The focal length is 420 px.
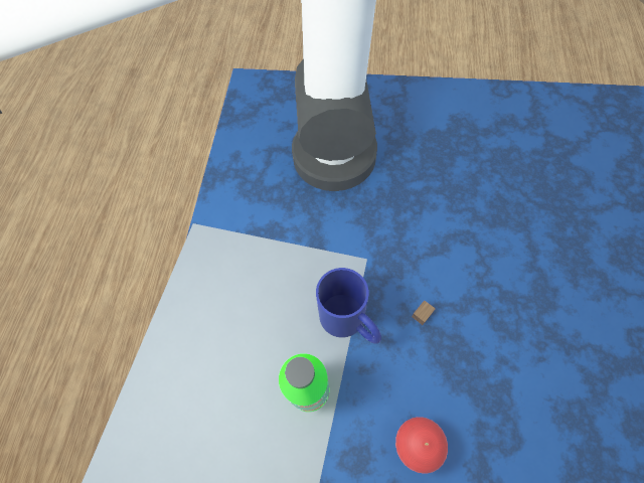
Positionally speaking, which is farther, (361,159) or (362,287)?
(361,159)

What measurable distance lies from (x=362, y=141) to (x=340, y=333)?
0.274m

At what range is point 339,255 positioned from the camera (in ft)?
2.106

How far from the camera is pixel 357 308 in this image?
599 mm

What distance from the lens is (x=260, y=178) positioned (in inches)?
28.09

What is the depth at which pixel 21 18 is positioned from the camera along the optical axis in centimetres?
37.9

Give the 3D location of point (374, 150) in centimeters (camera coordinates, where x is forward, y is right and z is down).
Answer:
(68.8, 8.7, -15.0)

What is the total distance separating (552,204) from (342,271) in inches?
15.12

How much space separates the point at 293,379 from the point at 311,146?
0.332m

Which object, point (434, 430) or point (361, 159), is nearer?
point (434, 430)

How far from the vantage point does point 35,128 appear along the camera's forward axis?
187.3 centimetres

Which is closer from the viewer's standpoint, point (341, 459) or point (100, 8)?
point (100, 8)

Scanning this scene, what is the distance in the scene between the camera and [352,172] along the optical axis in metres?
0.669

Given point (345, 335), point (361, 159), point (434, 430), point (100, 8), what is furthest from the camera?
point (361, 159)

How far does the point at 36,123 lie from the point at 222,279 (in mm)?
1795

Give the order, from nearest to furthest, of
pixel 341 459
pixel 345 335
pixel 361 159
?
1. pixel 341 459
2. pixel 345 335
3. pixel 361 159

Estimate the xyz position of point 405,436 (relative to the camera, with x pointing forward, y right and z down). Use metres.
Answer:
(0.486, 0.097, 0.227)

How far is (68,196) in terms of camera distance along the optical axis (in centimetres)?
170.0

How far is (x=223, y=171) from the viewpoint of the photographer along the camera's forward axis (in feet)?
2.372

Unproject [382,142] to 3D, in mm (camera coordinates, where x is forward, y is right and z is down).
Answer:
(738, 108, -175)

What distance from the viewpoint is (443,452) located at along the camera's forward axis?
47.6 cm

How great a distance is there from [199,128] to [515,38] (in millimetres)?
1558

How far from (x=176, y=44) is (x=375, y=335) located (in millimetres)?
2077
